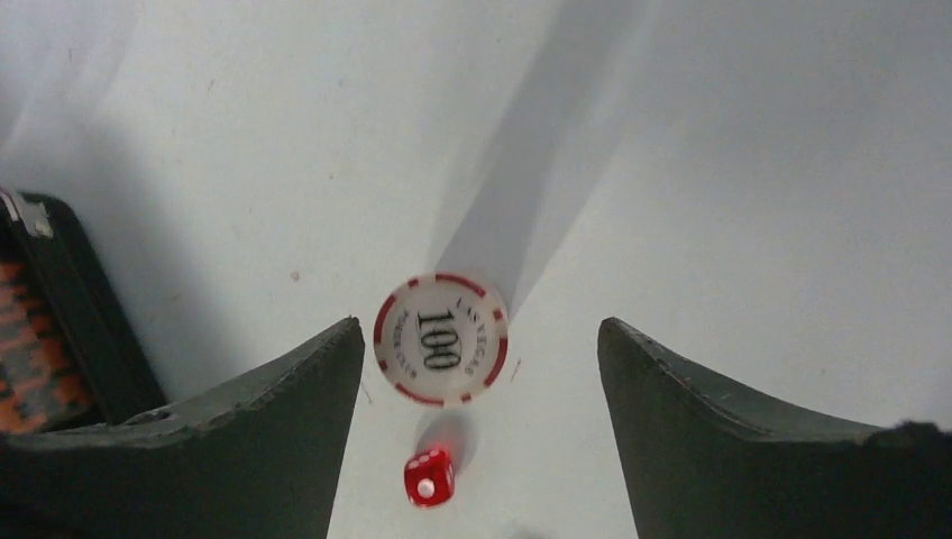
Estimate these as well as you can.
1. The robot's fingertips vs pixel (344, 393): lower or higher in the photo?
higher
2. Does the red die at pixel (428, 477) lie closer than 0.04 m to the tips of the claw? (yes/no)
no
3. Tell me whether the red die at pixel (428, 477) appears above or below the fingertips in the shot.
below
